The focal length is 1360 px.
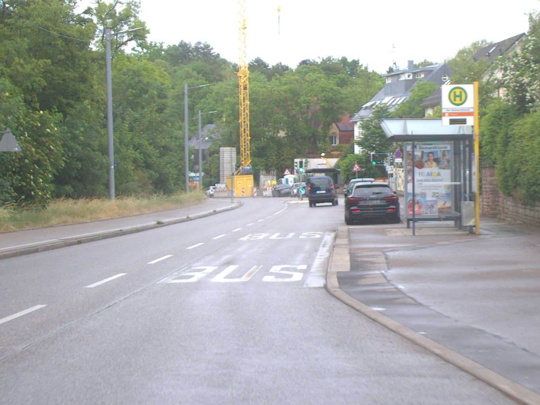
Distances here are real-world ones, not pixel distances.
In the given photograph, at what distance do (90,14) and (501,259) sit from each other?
6049 cm

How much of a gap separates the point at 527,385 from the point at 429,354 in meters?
2.15

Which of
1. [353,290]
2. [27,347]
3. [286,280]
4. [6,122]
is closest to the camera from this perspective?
[27,347]

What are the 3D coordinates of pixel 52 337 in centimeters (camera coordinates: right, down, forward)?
(-207, 128, 1291)

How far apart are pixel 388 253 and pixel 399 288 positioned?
17.8ft

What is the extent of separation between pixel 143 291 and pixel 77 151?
45.6m

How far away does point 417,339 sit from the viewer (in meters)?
12.6

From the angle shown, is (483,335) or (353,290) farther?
(353,290)

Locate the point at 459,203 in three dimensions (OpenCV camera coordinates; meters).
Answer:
(5.04, 0.02, 36.10)

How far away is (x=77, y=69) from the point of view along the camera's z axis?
6519cm

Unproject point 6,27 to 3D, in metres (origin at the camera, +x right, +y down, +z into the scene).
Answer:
(-12.43, -8.17, 64.10)

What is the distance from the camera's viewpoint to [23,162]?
49690 mm

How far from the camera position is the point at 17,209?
4173 centimetres

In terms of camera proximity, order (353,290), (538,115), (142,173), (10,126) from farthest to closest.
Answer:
(142,173) > (10,126) > (538,115) > (353,290)

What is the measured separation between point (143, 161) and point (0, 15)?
602 inches

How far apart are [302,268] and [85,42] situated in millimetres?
44991

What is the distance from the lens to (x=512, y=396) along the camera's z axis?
9245 mm

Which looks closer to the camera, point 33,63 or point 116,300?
point 116,300

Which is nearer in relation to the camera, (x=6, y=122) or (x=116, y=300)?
(x=116, y=300)

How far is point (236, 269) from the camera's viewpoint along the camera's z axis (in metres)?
22.4

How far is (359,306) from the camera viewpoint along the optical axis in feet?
51.8

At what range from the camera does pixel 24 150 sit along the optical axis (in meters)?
49.7

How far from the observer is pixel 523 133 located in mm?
36897
